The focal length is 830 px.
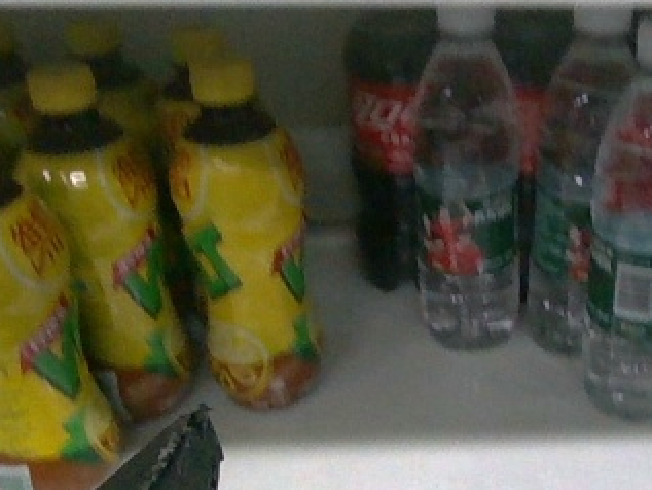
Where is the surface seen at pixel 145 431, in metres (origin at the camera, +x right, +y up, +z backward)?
(-0.100, -0.106, -0.490)

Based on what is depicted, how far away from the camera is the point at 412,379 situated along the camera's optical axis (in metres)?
0.508

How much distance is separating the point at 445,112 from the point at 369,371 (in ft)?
0.561

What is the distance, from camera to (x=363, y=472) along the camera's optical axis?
44.6 cm

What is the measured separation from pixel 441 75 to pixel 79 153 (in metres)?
0.186

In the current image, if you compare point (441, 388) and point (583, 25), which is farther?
point (441, 388)

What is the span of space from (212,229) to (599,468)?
0.237 m

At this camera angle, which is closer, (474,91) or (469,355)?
(474,91)

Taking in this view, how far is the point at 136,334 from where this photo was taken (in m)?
0.468

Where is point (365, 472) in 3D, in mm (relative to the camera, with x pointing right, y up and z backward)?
(21, -122, -446)

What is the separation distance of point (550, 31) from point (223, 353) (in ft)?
0.874

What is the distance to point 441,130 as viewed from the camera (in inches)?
17.90

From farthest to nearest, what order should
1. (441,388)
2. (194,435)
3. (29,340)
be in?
(441,388) → (29,340) → (194,435)

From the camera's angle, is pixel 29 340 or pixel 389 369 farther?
pixel 389 369

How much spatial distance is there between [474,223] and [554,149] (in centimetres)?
6.3

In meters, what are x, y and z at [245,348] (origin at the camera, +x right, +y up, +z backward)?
(-0.043, -0.057, -0.468)

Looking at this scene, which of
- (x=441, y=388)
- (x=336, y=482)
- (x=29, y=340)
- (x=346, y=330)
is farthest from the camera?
(x=346, y=330)

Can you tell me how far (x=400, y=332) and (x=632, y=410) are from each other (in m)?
0.165

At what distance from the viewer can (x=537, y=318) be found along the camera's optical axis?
514mm

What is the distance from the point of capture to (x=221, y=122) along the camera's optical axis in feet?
1.377

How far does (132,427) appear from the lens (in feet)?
1.623

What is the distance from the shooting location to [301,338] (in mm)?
477

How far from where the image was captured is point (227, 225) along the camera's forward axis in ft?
1.401
